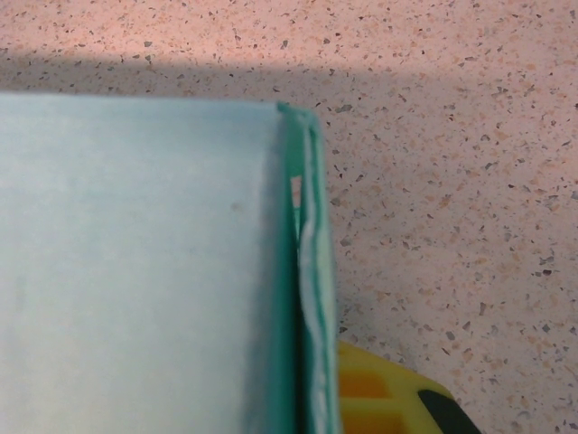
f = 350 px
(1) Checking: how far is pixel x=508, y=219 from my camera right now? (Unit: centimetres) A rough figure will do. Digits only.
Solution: 14
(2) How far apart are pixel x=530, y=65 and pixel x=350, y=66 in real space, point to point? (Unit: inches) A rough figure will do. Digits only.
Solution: 3
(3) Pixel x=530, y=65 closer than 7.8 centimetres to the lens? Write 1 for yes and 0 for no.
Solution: 0
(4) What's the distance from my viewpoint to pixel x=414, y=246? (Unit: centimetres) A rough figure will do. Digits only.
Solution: 14
